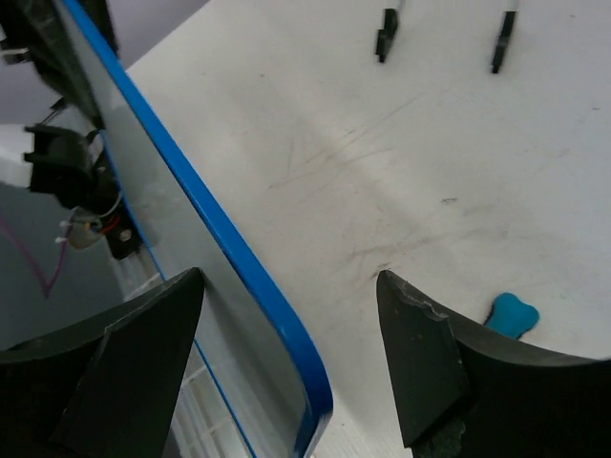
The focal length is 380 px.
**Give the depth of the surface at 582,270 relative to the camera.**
34.9 centimetres

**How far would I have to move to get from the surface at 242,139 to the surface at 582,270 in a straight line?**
44.5 centimetres

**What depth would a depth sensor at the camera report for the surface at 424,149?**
44.7 centimetres

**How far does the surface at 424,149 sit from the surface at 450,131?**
3.7 centimetres

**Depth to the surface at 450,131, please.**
44.4 centimetres

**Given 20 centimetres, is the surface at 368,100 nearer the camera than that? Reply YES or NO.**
NO

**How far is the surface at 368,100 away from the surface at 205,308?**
40.9 centimetres

